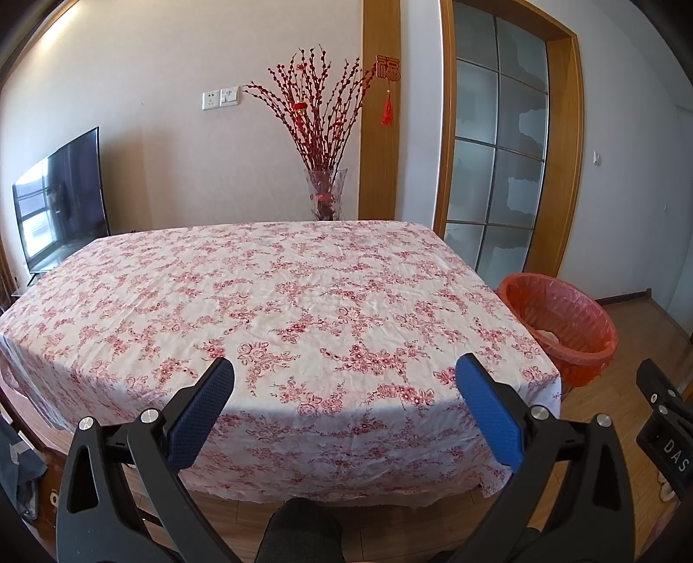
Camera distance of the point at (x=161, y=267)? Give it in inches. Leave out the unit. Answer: 18
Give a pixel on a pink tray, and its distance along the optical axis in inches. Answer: Not in frame
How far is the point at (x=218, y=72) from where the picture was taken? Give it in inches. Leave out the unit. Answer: 30
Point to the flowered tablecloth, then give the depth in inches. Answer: (x=277, y=303), 14 inches
